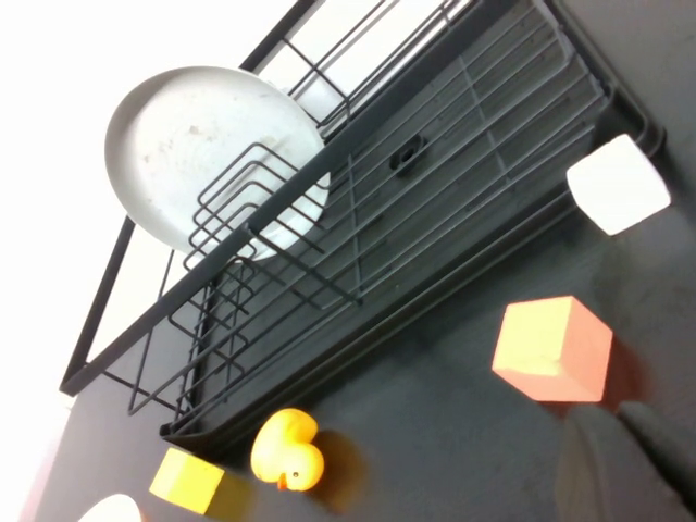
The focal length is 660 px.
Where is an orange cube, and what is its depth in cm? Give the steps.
Location: (548, 347)
Edges: (497, 339), (609, 358)
Span in the image = sqrt((609 - 497)^2 + (358 - 339)^2) = 114 px
Physical span: about 5.4 cm
Depth = focal length * physical span / span in the image = 660 * 5.4 / 114 = 31.3 cm
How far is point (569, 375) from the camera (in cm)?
31.0
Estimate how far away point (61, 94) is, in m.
0.718
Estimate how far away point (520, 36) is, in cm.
55.7
